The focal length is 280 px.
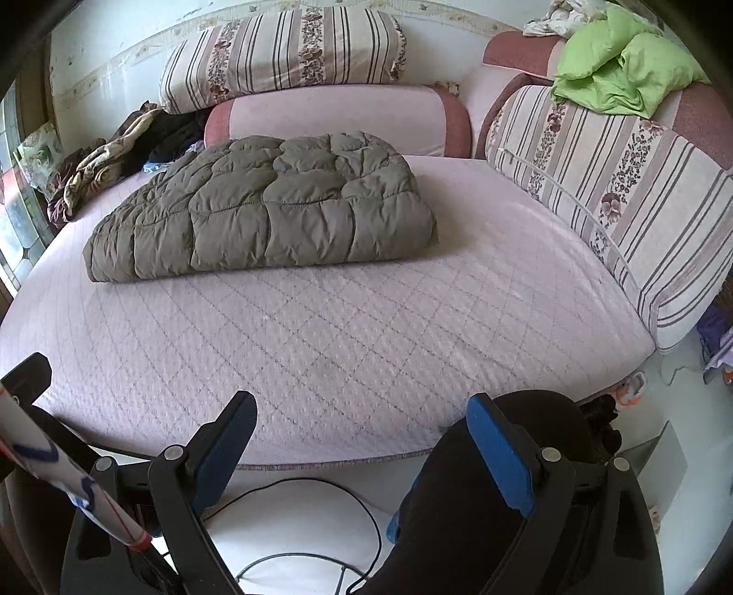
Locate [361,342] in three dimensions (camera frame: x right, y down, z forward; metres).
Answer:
(0.000, 0.027, 0.275)

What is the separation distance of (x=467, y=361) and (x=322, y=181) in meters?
0.28

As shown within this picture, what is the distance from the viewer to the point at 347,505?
1.623 ft

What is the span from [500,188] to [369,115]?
410 millimetres

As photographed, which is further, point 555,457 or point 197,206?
point 197,206

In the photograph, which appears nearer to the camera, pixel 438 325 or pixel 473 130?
pixel 438 325

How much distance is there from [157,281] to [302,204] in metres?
0.24

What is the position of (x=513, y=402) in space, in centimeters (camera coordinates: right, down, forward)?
(13.5, 7.8, 21.6)

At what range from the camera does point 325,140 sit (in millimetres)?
454

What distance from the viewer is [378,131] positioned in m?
0.68

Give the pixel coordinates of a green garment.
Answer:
(614, 73)

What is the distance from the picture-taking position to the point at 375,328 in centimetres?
28.7

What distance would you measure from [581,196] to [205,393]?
2.321ft

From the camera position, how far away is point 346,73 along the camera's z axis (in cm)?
59.2

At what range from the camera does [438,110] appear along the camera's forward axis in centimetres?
66.2

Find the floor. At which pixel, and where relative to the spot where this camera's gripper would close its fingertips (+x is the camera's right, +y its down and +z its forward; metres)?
(293, 517), offset (-0.144, 0.391, 0.339)

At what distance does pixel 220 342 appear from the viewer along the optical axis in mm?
262

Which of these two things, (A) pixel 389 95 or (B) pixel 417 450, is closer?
(B) pixel 417 450

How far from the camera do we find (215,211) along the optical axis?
286 millimetres
